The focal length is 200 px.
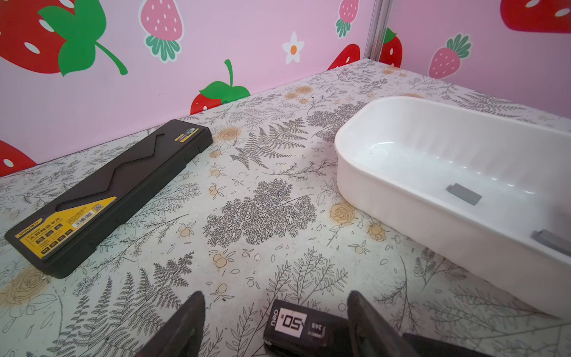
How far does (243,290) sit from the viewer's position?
0.183m

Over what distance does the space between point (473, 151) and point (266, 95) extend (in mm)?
375

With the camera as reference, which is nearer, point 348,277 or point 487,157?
point 348,277

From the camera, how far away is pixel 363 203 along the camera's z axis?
21.2cm

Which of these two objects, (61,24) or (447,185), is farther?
(61,24)

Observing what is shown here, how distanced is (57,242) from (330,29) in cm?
64.7

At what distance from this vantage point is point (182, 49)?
389 millimetres

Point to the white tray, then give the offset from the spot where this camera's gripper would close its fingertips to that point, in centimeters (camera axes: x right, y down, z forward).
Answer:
(370,198), offset (9.4, -4.0, 10.5)

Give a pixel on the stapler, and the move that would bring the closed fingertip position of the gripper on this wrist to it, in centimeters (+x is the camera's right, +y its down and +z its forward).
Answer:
[293, 323], offset (1.2, 3.4, 3.9)

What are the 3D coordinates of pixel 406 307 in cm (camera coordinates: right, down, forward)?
(10.8, 9.3, 16.5)

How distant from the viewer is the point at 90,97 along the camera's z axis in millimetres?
361

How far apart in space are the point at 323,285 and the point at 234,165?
0.649 ft

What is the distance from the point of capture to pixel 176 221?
0.789ft

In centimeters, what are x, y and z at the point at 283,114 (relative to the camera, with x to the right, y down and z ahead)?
(1.2, -13.3, 39.5)

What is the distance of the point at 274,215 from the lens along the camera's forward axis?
23.6 centimetres

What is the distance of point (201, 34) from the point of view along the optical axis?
15.36 inches

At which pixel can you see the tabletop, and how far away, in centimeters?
(262, 172), 28.8 centimeters

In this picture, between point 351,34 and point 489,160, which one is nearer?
point 489,160

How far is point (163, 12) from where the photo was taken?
348 mm

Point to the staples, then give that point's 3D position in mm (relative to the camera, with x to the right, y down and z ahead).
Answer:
[463,194], at (211, 8, 226)
